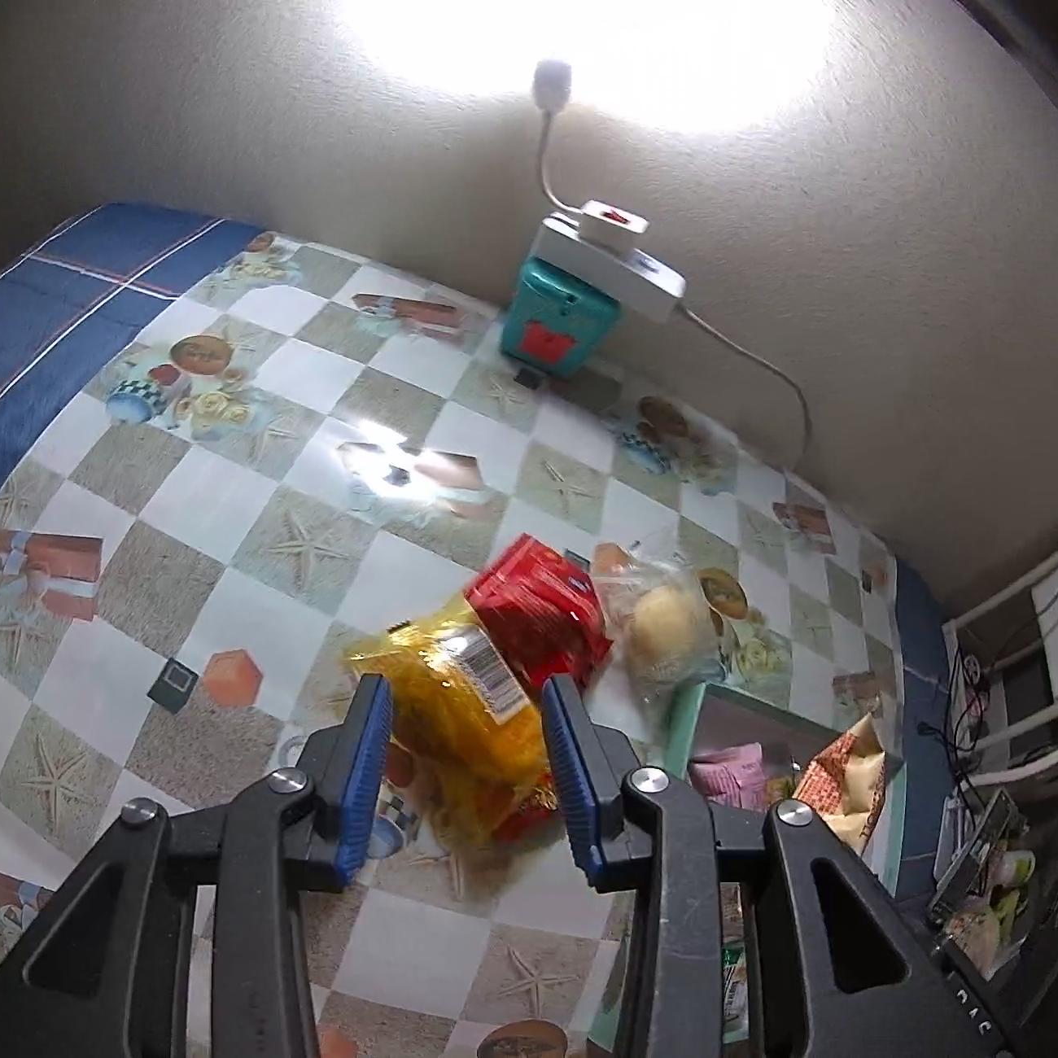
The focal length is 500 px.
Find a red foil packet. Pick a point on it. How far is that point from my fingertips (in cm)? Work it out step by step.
Where the fingertips would meet: at (460, 689), depth ≈ 13.1 cm
Red foil packet: at (537, 618), depth ≈ 24.9 cm
Forward = object depth - fingertip depth = 24.9 - 13.1 = 11.8 cm
Right of the fingertips ≈ 3.8 cm
Down from the fingertips ≈ -0.5 cm
Distance = √(forward² + right² + down²) = √(11.8² + 3.8² + (-0.5)²) = 12.4 cm
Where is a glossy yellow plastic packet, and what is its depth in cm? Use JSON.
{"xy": [456, 716], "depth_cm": 21.7}
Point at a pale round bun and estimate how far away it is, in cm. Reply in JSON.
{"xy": [663, 635], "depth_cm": 27.0}
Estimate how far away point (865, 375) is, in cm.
34.4
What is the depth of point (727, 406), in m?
0.435
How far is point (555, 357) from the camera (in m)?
0.388
